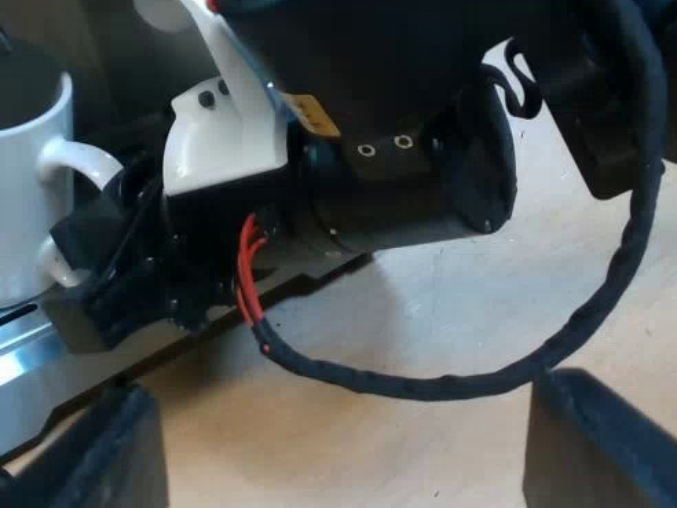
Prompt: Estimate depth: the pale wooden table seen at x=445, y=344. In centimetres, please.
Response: 47.0 centimetres

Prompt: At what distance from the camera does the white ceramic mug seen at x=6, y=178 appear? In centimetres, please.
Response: 32.7 centimetres

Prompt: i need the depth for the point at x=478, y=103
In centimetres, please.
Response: 23.7 centimetres

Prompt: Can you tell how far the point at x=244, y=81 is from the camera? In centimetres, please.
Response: 24.6 centimetres

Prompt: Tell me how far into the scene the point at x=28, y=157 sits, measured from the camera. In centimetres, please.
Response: 32.8 centimetres

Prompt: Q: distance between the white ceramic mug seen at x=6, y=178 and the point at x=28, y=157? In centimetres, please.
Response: 1.2 centimetres

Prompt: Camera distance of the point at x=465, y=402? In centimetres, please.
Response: 44.2 centimetres

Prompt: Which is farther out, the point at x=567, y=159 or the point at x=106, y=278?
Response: The point at x=567, y=159

